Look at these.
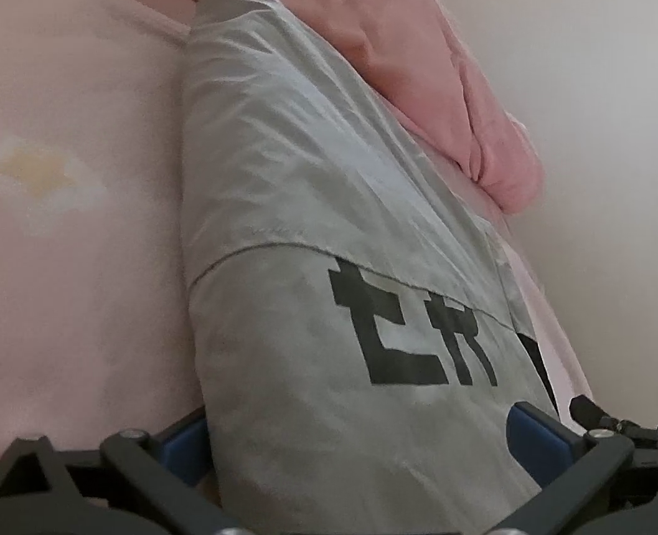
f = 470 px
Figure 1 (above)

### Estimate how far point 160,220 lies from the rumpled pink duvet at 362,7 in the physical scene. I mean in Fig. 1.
18.9 inches

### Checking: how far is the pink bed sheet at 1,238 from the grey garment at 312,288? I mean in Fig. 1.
3.6 inches

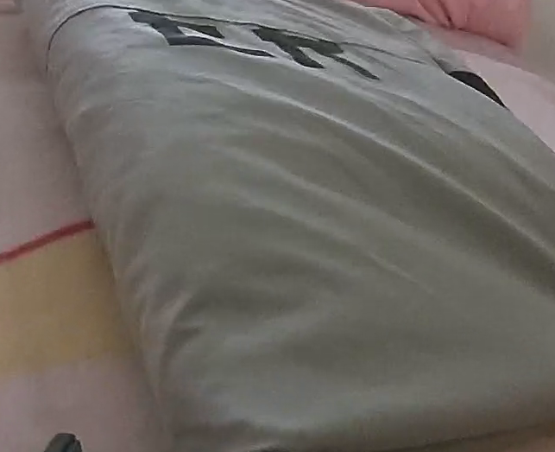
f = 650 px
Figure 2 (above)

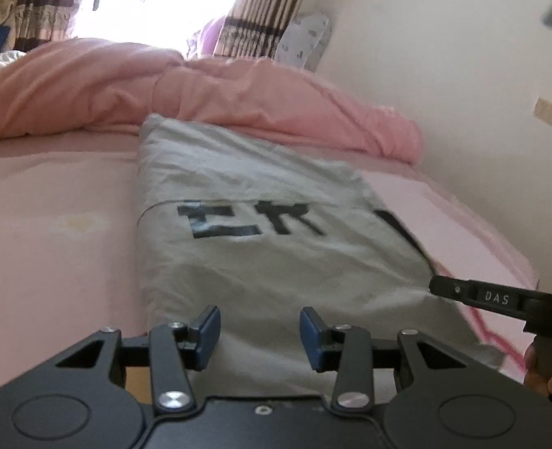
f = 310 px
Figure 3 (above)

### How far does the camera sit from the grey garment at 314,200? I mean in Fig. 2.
7.5 inches

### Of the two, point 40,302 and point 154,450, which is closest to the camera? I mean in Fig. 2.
Point 154,450

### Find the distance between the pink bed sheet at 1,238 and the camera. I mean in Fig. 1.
4.0 inches

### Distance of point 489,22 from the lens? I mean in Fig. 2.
36.0 inches

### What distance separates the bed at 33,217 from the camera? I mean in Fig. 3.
8.4 inches

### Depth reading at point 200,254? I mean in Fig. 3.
7.3 inches

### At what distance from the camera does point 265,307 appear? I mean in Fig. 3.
6.4 inches

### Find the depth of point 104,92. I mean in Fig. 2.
8.3 inches

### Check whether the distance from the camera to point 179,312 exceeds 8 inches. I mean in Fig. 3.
No

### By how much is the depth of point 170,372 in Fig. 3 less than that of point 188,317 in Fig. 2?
3.3 inches

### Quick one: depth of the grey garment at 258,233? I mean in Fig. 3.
8.7 inches

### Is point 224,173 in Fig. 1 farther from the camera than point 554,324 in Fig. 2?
No

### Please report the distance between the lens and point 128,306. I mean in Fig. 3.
7.0 inches

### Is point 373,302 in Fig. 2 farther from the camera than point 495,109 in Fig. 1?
No

